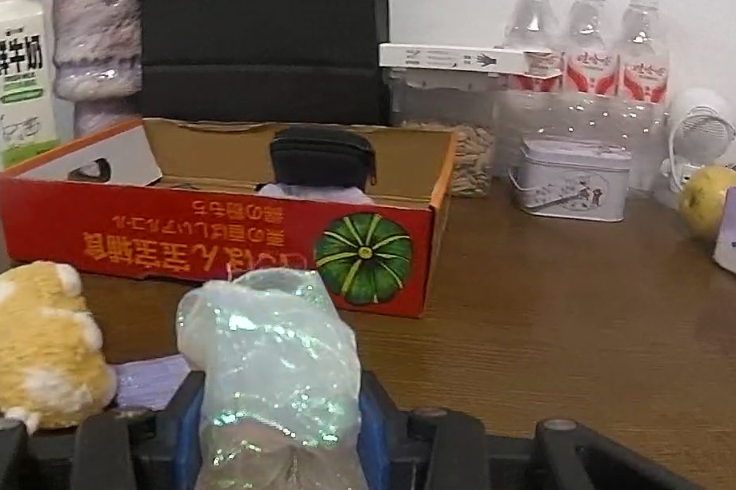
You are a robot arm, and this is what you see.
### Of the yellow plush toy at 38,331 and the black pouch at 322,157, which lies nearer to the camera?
the yellow plush toy

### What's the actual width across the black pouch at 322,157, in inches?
~1.7 in

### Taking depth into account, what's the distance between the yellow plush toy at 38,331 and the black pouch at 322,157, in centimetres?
~22.9 cm

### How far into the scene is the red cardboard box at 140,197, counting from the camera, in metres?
~0.378 m

